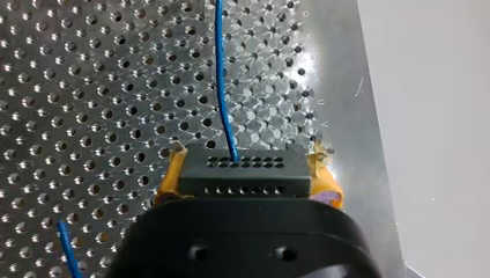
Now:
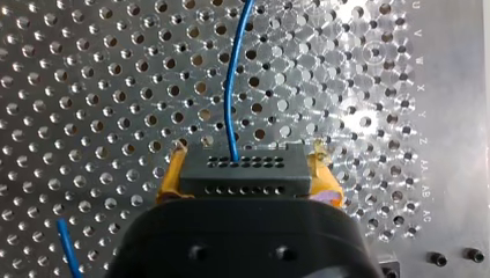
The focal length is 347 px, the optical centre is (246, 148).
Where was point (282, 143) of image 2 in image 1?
hidden
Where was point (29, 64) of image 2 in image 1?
out of view
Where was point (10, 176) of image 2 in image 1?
out of view
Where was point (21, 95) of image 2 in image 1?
out of view
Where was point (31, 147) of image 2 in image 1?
out of view
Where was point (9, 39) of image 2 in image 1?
out of view
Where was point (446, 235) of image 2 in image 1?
out of view
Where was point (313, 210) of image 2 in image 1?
on the gripper
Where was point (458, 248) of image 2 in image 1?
out of view
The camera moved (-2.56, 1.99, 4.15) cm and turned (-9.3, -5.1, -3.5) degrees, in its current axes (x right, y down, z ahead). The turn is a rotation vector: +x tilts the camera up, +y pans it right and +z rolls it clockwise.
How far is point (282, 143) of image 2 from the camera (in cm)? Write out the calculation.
In image 1: hidden, so can't triangulate
Depth by eye ≈ 27.7 cm
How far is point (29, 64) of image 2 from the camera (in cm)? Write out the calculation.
In image 1: out of view, so can't triangulate
Depth by eye ≈ 26.6 cm
